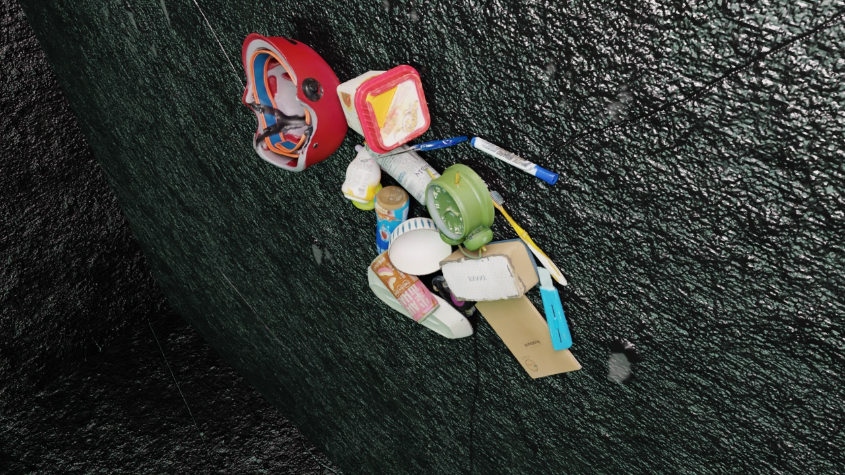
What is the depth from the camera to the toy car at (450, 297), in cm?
118.9
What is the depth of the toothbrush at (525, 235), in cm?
95.3
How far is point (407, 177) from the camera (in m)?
1.007
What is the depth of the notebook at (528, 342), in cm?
111.5
